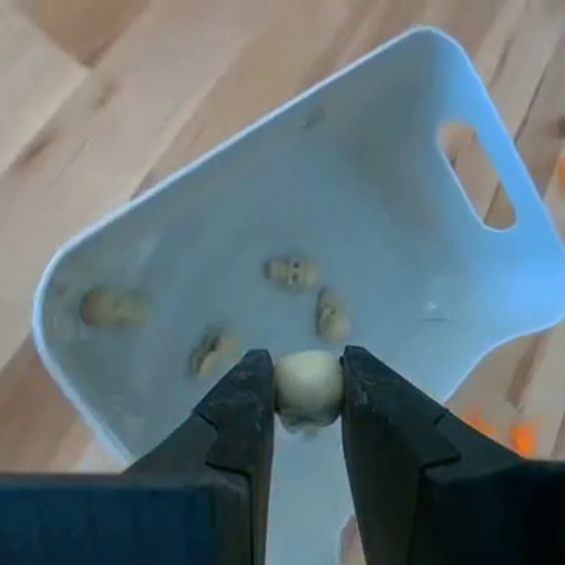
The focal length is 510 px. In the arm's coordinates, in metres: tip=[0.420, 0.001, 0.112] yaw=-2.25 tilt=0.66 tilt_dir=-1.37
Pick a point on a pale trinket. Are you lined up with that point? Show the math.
Pale trinket: at (306, 385)
Going straight down, the gripper lands at: (158, 367)
Error right in the image ≈ -0.007 m, ignoring height (the point only appears right of the landing spot because of the viewpoint)
Error up in the image ≈ -0.002 m
Image right, in the arm's axes = (cos(yaw), sin(yaw)) = (cos(-2.25), sin(-2.25)) = (-0.628, -0.778)
Image up, in the arm's axes = (-sin(yaw), cos(yaw)) = (0.778, -0.628)
Move = error right * image right + error up * image up = -0.007 * (-0.628, -0.778) + (-0.002) * (0.778, -0.628) = (0.003, 0.007) m
New position = tip + move = (0.420, 0.001) + (0.003, 0.007) = (0.423, 0.008) m
Distance to move = sqrt(0.003^2 + 0.007^2) = 0.008 m
Lined up (within 0.02 m)? 0.008 < 0.02, so yes
